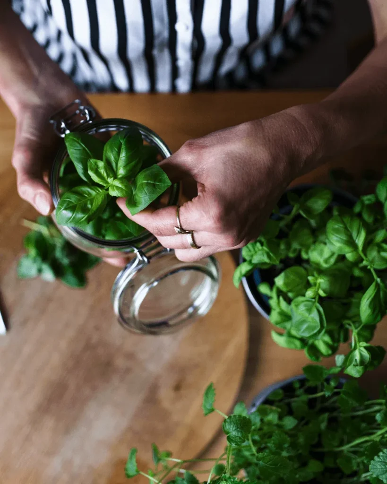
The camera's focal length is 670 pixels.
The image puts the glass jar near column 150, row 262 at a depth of 53.8 cm.
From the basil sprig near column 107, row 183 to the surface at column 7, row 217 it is 20.4 cm.
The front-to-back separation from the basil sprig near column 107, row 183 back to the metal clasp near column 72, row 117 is 8.9 cm.
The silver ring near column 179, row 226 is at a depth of 47.2 cm.
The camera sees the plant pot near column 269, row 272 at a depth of 59.2 cm.
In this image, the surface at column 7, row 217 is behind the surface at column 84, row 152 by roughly 15.8 cm.
